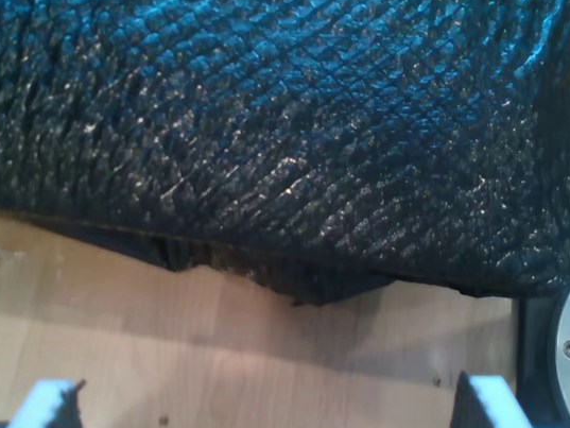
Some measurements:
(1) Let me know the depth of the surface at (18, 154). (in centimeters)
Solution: 23.0 cm.
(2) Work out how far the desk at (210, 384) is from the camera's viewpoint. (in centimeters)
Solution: 29.9 cm.
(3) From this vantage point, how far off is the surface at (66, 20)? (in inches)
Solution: 9.6 in.
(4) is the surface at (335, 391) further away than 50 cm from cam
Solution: No.
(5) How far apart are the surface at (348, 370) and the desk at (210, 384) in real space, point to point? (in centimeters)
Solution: 6.6 cm.
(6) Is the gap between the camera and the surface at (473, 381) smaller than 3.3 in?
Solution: No.
